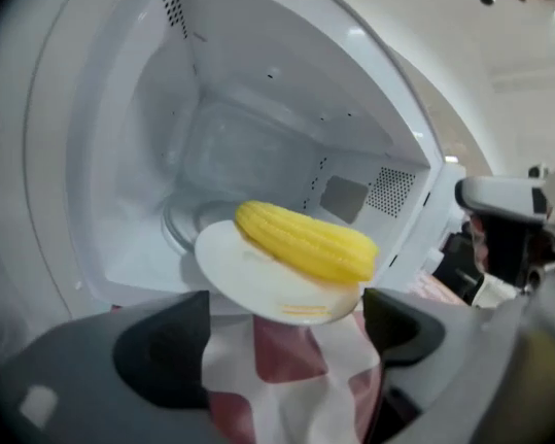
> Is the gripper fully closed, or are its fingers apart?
Its fingers are apart
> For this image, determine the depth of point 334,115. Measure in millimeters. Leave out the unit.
196
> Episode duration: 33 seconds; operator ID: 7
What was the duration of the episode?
33 seconds
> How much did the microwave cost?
The photo doesn't show the microwave's price, so I can't tell.
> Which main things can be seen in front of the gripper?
Microwave, plate, corn, checkered cloth
